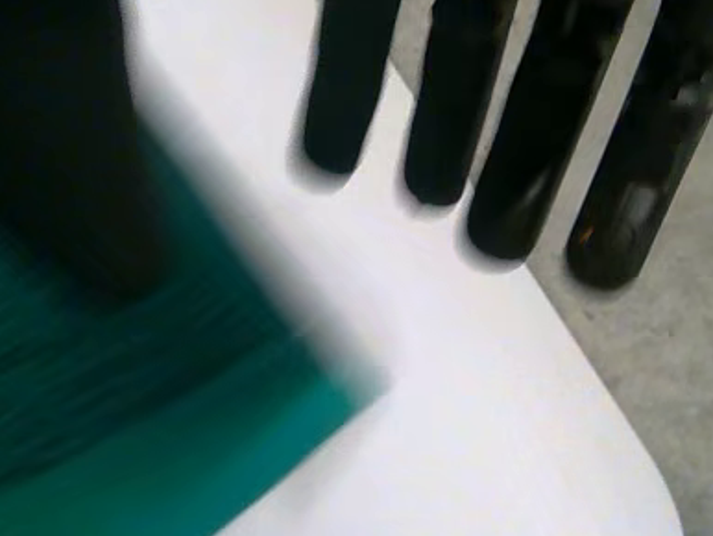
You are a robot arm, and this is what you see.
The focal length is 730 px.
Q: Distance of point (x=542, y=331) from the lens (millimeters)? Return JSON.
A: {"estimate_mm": 487}
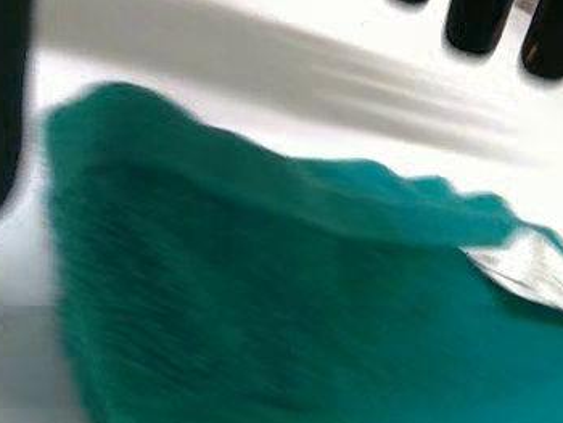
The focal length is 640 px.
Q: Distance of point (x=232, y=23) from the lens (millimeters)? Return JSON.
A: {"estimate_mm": 353}
